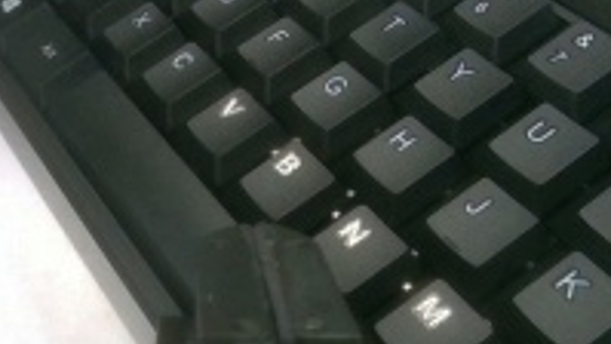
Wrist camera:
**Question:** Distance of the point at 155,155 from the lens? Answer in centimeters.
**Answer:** Around 13.4 cm.

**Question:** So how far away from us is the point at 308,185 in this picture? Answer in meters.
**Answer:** Around 0.125 m.

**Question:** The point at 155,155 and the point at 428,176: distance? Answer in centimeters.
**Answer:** Around 5.3 cm.

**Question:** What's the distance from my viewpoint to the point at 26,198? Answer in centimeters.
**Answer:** Around 15.2 cm.

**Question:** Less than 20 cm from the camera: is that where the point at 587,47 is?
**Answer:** Yes.

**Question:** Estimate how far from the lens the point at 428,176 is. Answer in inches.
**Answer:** Around 4.9 in.

